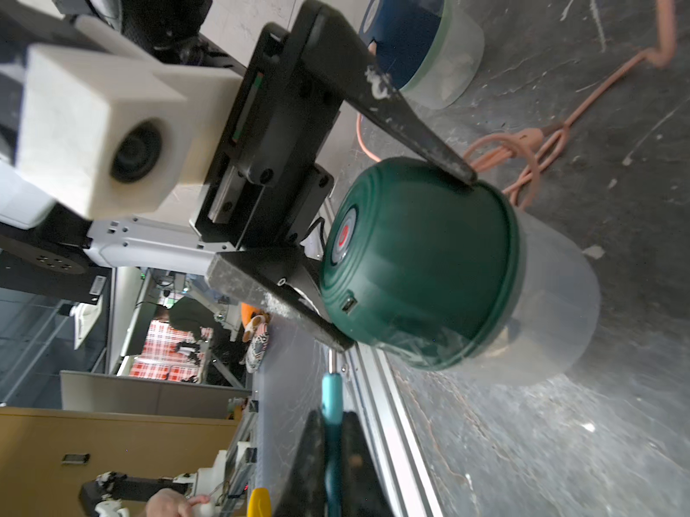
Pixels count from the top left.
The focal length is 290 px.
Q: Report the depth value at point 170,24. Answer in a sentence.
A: Point 170,24 sits 5.6 inches from the camera.
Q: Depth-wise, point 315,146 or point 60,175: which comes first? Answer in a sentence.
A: Checking point 315,146 against point 60,175, the one with less depth is point 60,175.
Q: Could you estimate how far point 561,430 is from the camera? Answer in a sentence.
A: In camera coordinates, point 561,430 has a depth of 6.6 inches.
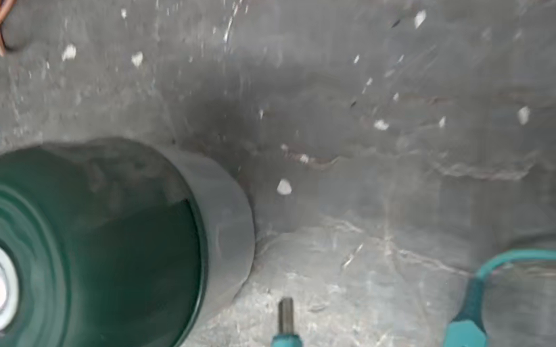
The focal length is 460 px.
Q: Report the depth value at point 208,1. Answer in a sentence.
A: Point 208,1 sits 9.7 inches from the camera.
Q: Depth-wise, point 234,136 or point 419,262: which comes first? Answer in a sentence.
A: Checking point 234,136 against point 419,262, the one with less depth is point 419,262.
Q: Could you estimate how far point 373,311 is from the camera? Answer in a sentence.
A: In camera coordinates, point 373,311 has a depth of 8.5 inches.
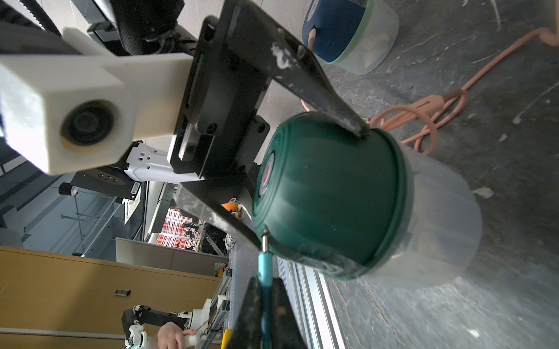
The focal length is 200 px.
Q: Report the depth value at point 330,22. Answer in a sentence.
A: Point 330,22 sits 9.7 inches from the camera.
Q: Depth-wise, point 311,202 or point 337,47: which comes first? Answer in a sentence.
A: Checking point 311,202 against point 337,47, the one with less depth is point 311,202.
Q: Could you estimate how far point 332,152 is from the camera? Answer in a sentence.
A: In camera coordinates, point 332,152 has a depth of 3.5 inches.
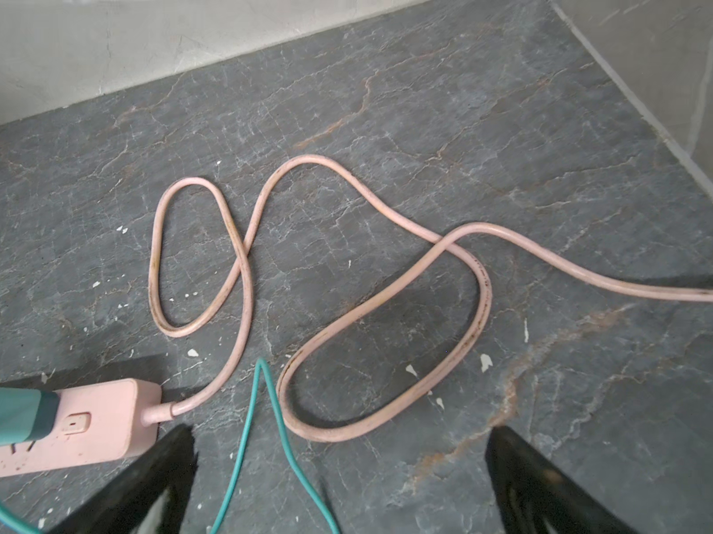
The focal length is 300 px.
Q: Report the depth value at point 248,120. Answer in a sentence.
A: Point 248,120 sits 12.3 inches from the camera.
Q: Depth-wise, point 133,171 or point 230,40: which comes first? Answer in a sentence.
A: Checking point 133,171 against point 230,40, the one with less depth is point 133,171.
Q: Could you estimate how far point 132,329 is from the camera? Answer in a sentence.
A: In camera coordinates, point 132,329 has a depth of 9.2 inches.
